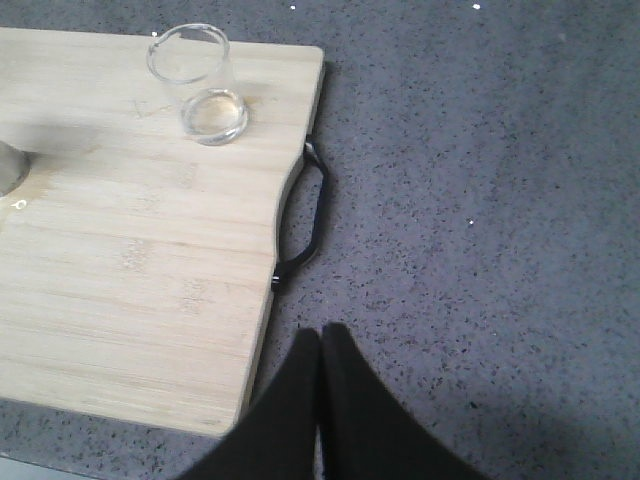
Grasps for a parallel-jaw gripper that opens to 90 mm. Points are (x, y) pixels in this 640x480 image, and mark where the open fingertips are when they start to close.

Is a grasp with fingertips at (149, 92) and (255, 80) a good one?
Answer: Yes

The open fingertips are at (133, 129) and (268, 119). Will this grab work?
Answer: No

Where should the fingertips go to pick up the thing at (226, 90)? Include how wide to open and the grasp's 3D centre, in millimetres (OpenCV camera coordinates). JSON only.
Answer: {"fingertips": [[145, 97], [251, 63]], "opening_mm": 71, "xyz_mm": [-81, -96, 318]}

